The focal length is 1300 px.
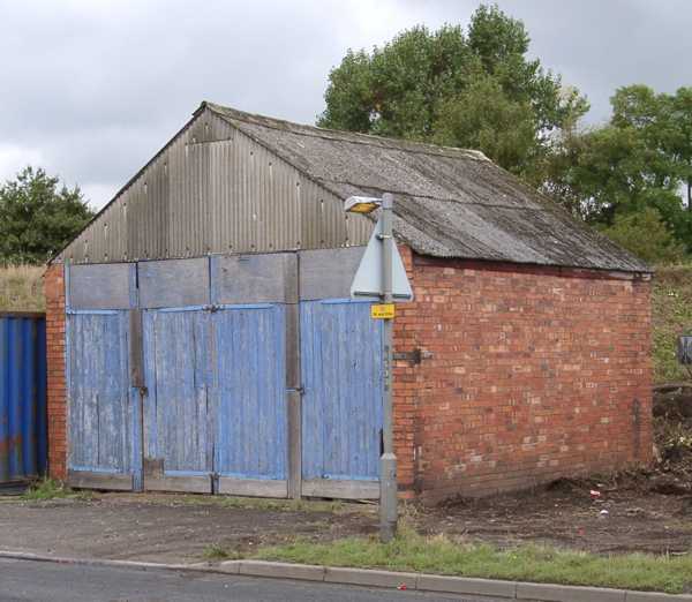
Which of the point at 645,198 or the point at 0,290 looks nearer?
the point at 0,290

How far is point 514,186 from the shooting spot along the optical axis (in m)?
20.6

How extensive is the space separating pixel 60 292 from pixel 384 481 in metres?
7.74

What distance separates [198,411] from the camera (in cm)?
1673

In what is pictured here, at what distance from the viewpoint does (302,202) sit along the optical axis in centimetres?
1591

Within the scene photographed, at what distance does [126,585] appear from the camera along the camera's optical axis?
10.9m

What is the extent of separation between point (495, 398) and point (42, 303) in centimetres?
1855

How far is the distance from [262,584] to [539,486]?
6.97m

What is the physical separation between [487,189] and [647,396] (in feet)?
12.8

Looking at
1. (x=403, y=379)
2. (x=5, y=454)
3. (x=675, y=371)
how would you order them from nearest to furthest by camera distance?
(x=403, y=379) < (x=5, y=454) < (x=675, y=371)

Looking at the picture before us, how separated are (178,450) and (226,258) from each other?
8.55 ft

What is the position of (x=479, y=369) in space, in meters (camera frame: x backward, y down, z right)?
(-16.06, 0.85, 1.65)

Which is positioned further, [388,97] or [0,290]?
[388,97]

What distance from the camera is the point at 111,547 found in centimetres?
1288

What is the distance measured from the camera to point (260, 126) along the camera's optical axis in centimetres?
1730

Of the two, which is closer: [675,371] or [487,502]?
[487,502]

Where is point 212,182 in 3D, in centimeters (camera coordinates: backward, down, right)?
(-1669, -152, -171)

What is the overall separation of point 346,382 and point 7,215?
3054 centimetres

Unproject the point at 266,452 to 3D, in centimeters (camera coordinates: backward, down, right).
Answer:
(-1617, 189, -99)

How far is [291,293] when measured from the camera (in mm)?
15992

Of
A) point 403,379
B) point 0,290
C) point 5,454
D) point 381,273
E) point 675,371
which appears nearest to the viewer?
point 381,273

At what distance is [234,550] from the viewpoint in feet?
39.7

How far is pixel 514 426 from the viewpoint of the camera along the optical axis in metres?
16.7
